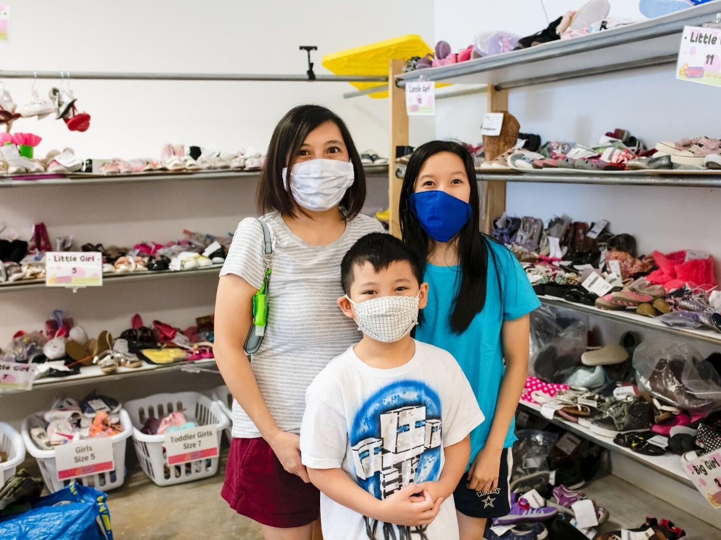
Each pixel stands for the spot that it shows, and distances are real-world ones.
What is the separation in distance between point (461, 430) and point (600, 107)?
2.14 metres

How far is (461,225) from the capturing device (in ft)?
5.44

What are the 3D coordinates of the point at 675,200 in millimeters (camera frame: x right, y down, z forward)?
(1387, -305, 2750)

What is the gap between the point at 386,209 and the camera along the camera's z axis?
4.24m

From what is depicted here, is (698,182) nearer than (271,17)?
Yes

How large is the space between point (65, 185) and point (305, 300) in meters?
2.51

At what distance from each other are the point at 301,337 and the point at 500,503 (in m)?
0.72

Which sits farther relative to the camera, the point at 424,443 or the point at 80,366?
the point at 80,366

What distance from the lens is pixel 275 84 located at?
3929 millimetres

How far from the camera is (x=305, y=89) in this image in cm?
400

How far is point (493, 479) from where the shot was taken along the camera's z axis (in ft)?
5.43

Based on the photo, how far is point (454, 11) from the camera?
4073 millimetres

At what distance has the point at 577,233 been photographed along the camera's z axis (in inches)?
123

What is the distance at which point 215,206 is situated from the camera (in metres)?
3.92

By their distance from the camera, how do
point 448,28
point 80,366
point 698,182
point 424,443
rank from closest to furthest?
1. point 424,443
2. point 698,182
3. point 80,366
4. point 448,28

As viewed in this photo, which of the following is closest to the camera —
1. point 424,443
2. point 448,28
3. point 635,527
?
point 424,443

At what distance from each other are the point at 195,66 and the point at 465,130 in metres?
1.69

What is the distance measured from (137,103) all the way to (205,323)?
1.33 m

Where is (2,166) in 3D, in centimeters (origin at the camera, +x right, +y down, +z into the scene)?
(-168, -49, 301)

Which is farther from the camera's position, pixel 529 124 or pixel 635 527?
pixel 529 124

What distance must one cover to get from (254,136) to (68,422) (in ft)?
6.33

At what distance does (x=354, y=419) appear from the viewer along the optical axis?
145 cm

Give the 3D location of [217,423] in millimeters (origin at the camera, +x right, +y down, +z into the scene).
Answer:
(-784, 843, 3490)
